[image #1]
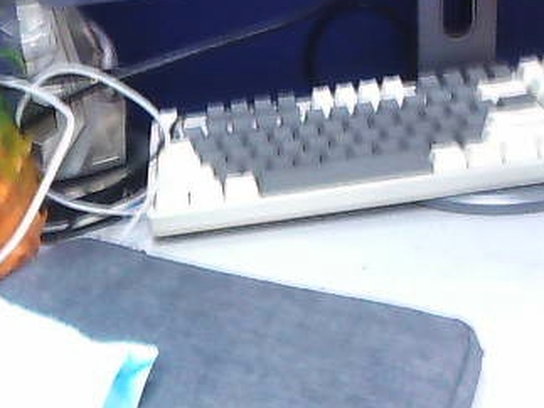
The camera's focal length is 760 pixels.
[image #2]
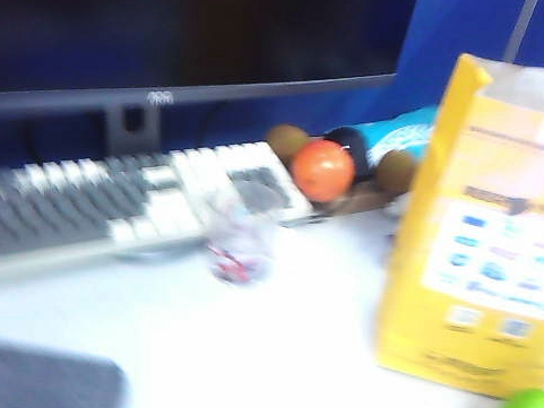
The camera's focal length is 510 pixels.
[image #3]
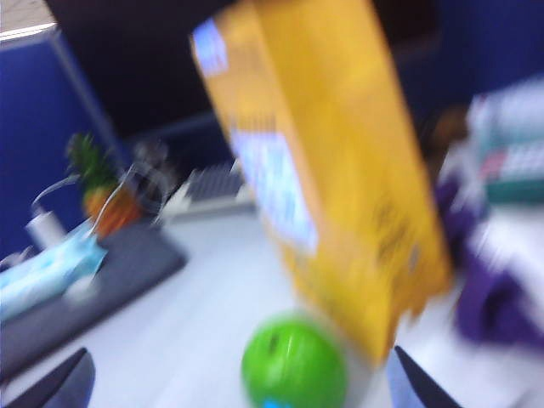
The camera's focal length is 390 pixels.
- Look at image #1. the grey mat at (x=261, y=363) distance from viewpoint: 36.9 centimetres
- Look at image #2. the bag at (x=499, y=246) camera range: 38.2 centimetres
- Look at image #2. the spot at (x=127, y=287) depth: 53.7 centimetres
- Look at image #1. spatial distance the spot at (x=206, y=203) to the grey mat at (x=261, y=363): 16.9 centimetres
